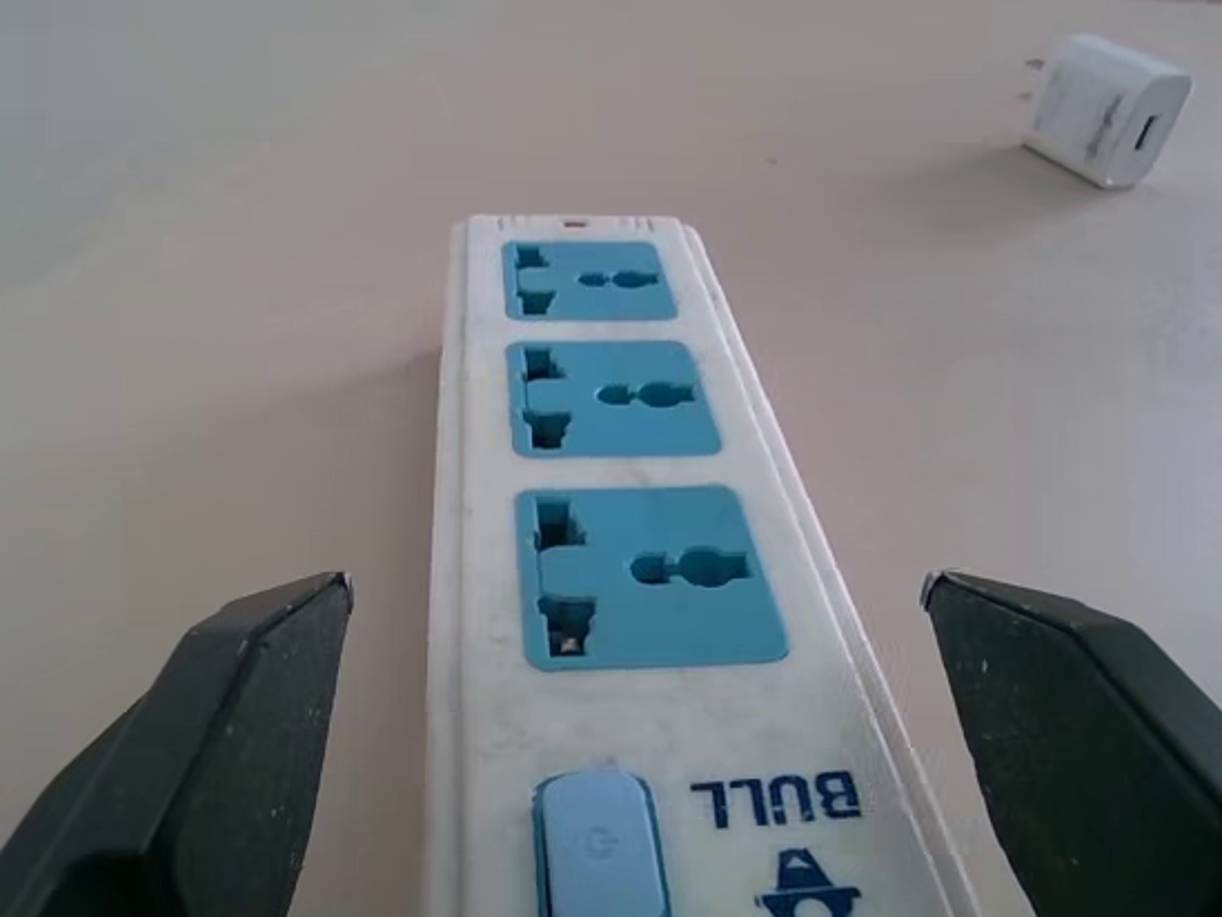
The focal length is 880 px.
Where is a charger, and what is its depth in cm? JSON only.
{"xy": [1105, 107], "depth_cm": 28.3}
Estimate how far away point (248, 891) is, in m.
0.072
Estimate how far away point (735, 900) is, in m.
0.085
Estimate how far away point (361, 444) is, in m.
0.185
